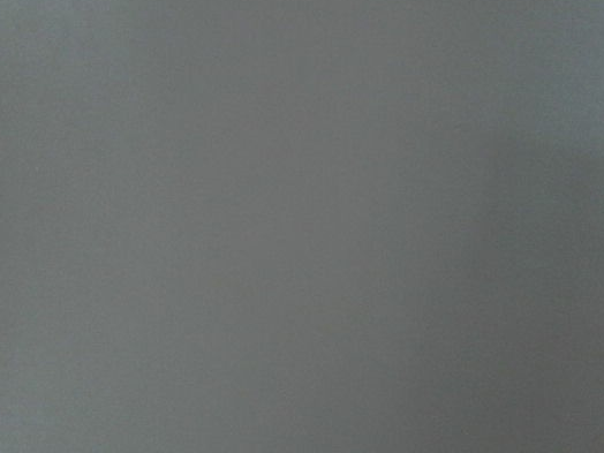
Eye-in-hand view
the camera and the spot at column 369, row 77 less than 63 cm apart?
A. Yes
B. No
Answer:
A
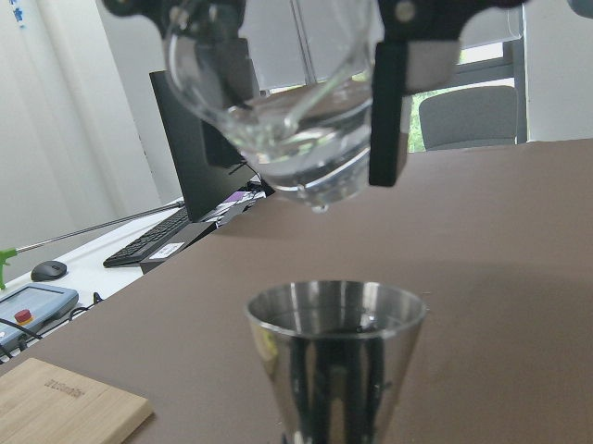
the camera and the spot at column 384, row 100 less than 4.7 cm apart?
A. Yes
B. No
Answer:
B
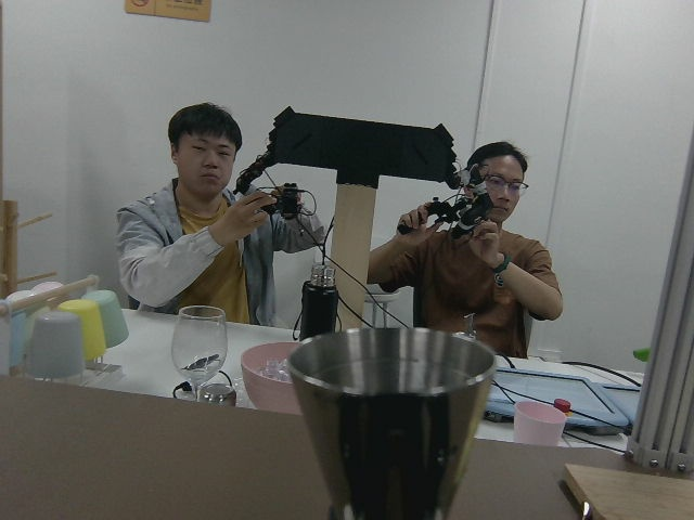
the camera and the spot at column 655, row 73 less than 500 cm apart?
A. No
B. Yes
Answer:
B
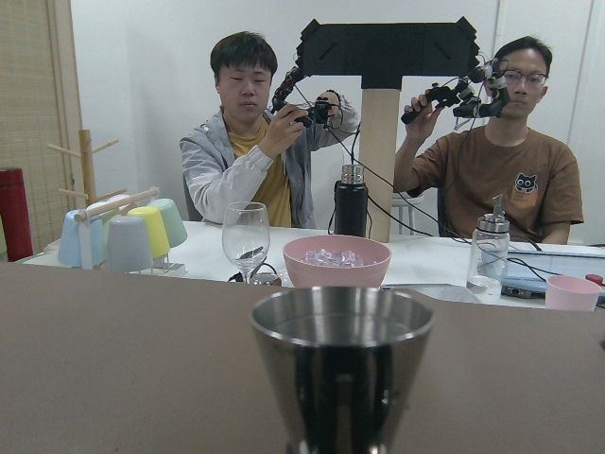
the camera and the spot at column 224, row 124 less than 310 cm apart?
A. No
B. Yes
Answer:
B
